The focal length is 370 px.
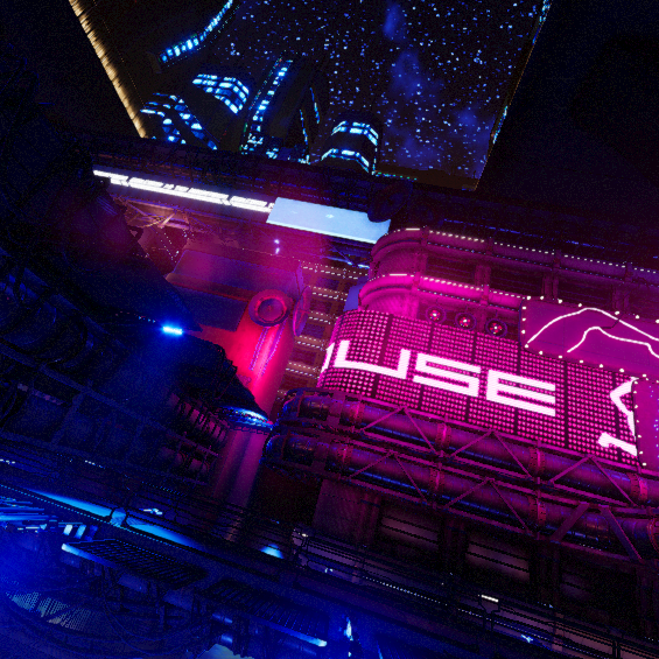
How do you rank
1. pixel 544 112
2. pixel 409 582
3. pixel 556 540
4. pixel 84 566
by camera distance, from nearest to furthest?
pixel 84 566 → pixel 556 540 → pixel 409 582 → pixel 544 112

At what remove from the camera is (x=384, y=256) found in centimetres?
3277

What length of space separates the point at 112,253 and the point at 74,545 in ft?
23.6

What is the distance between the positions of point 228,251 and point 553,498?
117 feet

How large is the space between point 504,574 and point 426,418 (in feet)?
29.9

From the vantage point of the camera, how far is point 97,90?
252 ft

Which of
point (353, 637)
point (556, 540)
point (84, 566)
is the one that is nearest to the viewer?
point (353, 637)

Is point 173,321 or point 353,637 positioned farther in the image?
point 173,321

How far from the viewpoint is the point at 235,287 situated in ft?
127

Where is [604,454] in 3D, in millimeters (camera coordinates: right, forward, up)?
(15765, 21762, -7096)

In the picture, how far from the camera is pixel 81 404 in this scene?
15765 millimetres

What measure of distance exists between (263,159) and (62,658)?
43.2 meters

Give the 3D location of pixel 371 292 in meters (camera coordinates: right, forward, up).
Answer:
(3.39, 30.20, 3.10)

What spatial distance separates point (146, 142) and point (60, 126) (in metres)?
12.9

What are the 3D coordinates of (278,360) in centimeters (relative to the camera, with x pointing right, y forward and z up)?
(-549, 3985, -326)

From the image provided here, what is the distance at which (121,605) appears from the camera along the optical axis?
11865 mm

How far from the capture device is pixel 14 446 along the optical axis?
1275cm

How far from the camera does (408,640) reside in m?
9.50

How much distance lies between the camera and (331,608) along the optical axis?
982cm

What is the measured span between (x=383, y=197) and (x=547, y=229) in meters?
16.9

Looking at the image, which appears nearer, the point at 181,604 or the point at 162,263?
the point at 181,604

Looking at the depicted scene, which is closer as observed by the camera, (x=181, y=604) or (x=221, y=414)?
(x=181, y=604)

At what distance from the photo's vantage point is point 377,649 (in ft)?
31.0
